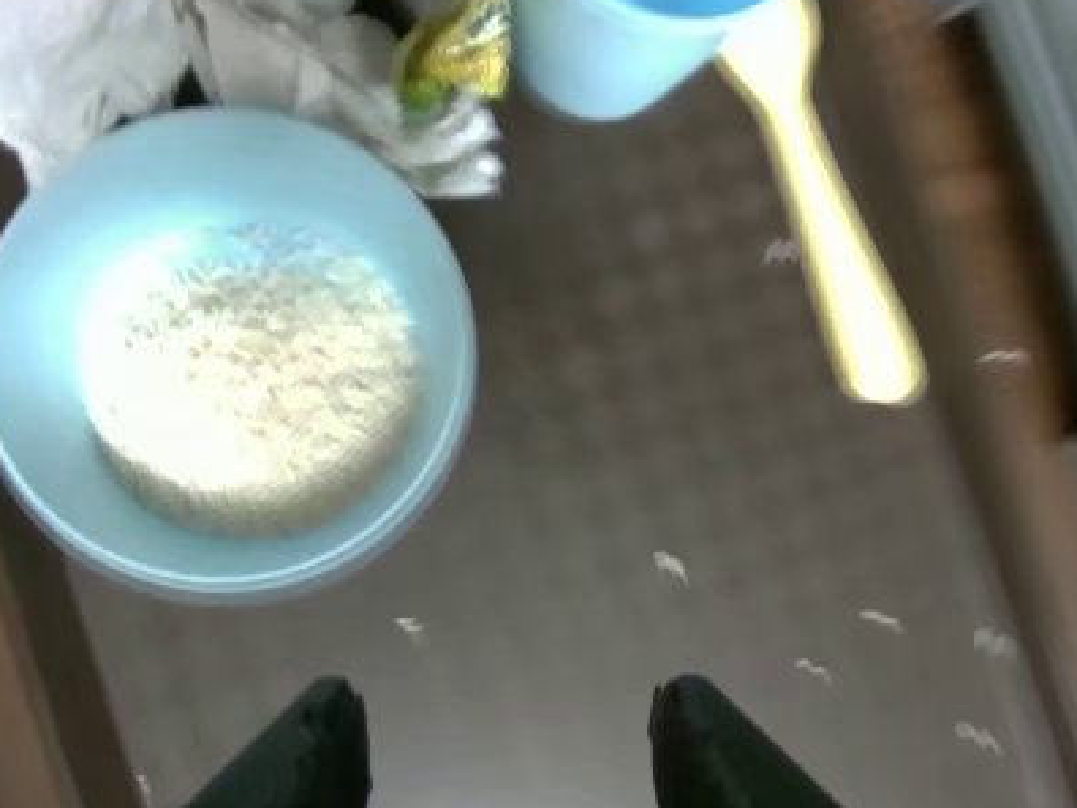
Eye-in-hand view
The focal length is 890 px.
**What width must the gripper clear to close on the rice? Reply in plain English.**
I'd estimate 9.3 cm.

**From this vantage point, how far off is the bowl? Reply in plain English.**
The bowl sits about 22.8 cm away.

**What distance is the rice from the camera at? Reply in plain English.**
25.3 cm.

